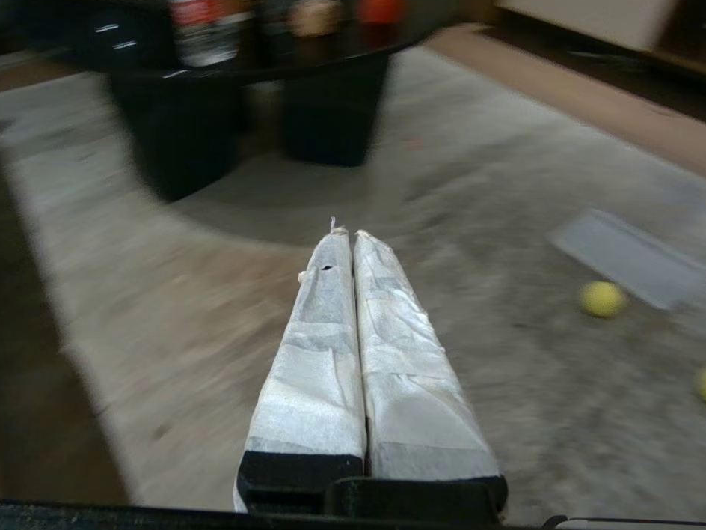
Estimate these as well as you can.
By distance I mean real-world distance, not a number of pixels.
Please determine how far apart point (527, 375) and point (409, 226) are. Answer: 429 millimeters
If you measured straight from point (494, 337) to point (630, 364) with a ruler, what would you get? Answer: 234 millimeters
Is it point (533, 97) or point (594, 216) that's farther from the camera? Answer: Point (533, 97)
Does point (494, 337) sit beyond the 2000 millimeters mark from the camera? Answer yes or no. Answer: No
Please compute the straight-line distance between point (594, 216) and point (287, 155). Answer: 788 millimeters
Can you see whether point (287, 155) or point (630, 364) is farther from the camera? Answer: Point (287, 155)
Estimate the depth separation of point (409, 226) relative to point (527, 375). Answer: 266 millimeters
